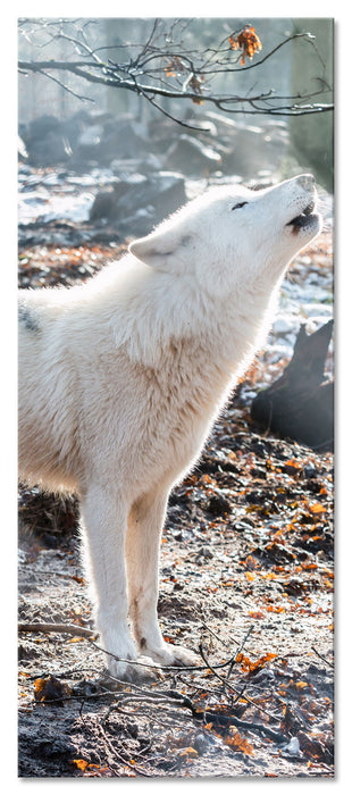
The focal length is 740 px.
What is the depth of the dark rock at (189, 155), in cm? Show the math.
Opposite edges: (166, 150), (219, 168)
Real size ≈ 33.8 cm
Apparent size = √((219 − 166)² + (168 − 150)²) = 56 px
Depth = focal length × real size ÷ apparent size = 740 × 33.8 ÷ 56 = 446.6 cm
